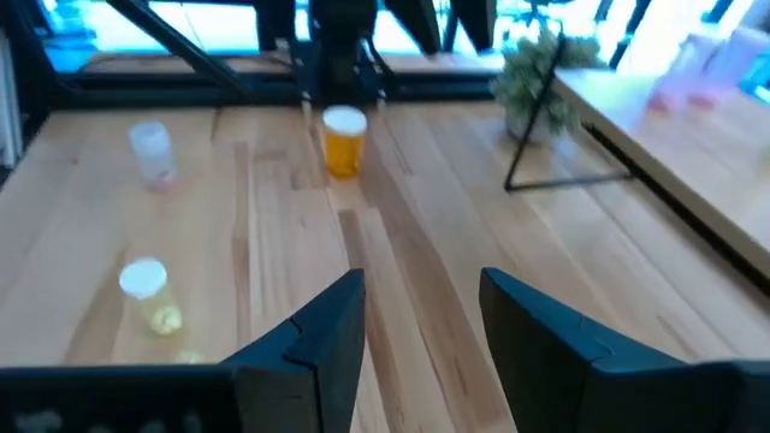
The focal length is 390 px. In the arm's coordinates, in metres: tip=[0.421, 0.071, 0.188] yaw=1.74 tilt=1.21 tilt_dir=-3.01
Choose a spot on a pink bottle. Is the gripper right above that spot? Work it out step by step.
Pink bottle: at (726, 67)
Where the gripper would land: below the picture
Error right in the picture ≈ 0.275 m
Error up in the picture ≈ 0.263 m
Picture right, in the arm's axes = (cos(yaw), sin(yaw)) = (cos(1.74), sin(1.74)) = (-0.168, 0.986)
Picture up, in the arm's axes = (-sin(yaw), cos(yaw)) = (-0.986, -0.168)
Move = error right * picture right + error up * picture up = 0.275 * (-0.168, 0.986) + 0.263 * (-0.986, -0.168) = (-0.306, 0.227) m
Target = tip + move = (0.421, 0.071) + (-0.306, 0.227) = (0.115, 0.298) m
Distance to move = sqrt((-0.306)^2 + 0.227^2) = 0.381 m
Lined up (within 0.02 m)? 0.381 >= 0.02, so no
